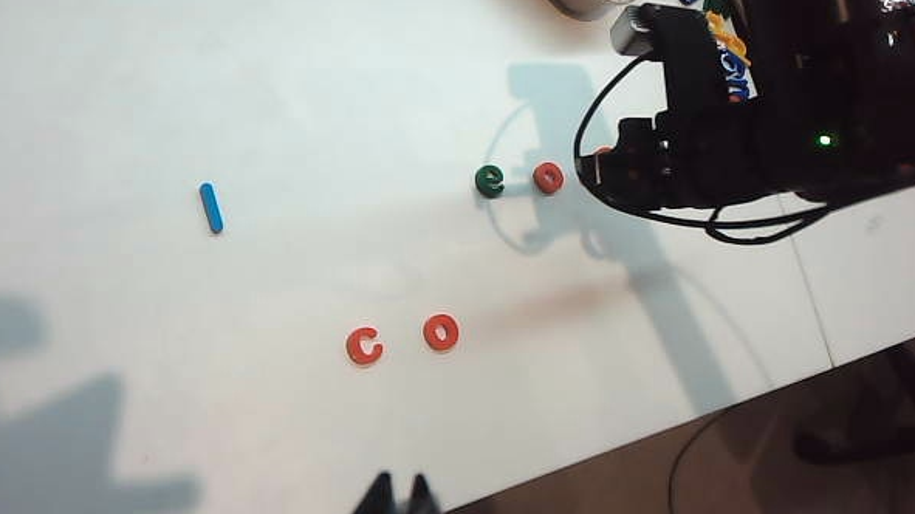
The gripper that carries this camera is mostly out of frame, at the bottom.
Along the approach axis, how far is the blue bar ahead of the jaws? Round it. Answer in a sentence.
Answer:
In the gripper's forward direction, the gap from the tips to the blue bar measures 32 centimetres.
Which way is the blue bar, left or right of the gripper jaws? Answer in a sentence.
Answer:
Relative to the gripper, the blue bar is on the left.
